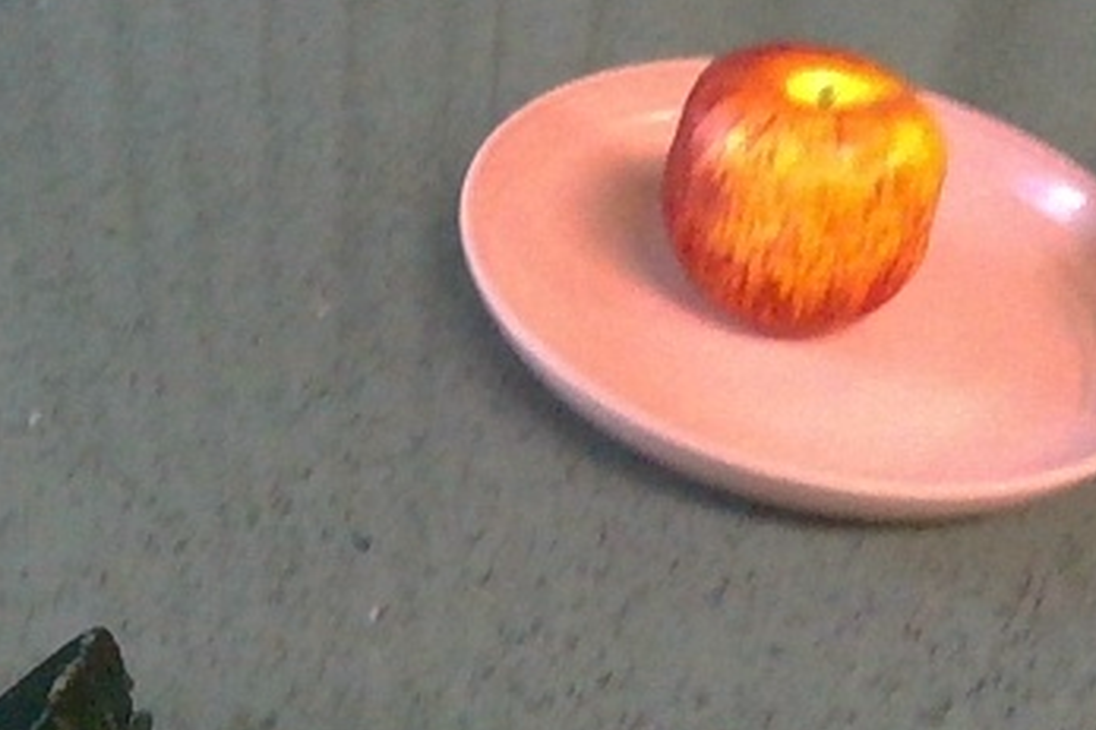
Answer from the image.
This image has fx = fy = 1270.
Q1. Which way should the camera turn, right or left, for the apple to still be visible after whatever is at the centre of the current view has left the frame? Return JSON.
A1. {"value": "right"}

Q2. If this photo were cut into a left photo and a right photo, which one, left or right, would the apple mostly fit into? Return JSON.
A2. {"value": "right"}

